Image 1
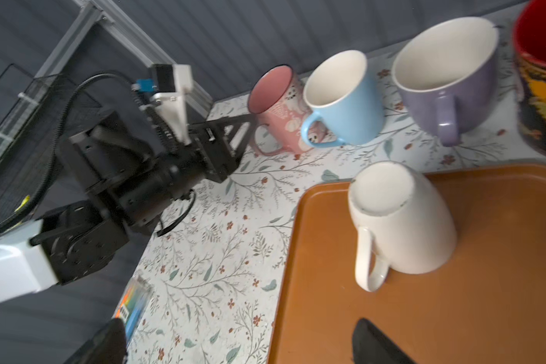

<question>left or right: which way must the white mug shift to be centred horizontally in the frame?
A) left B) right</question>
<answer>A</answer>
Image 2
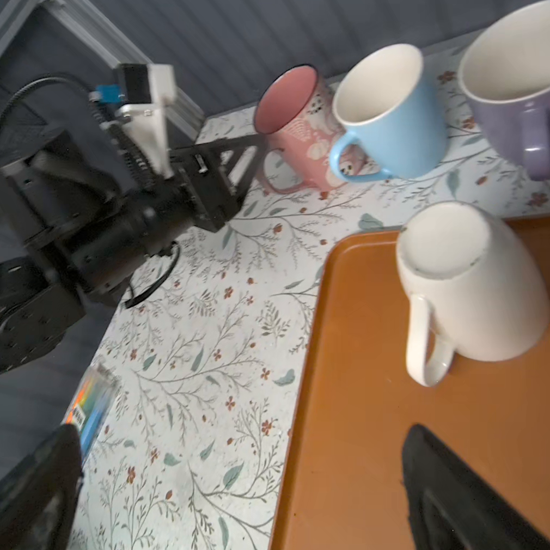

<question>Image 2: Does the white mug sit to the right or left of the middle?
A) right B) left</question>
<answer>A</answer>
